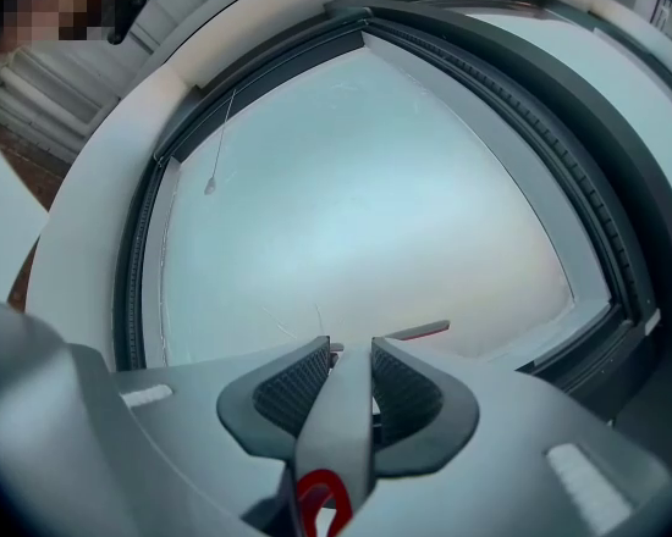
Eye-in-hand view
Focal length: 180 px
Let me know the depth of the spot at (378,259).
Answer: The spot at (378,259) sits about 208 millimetres away.
Find the distance between the spot at (288,156) and the camera.
Answer: 300 millimetres.
So how far away from us is the spot at (290,154) in this picture?
Answer: Depth: 301 millimetres.
How far would I have to move to get from the spot at (378,259) to the spot at (218,127) in a straight line?
Answer: About 700 millimetres apart.
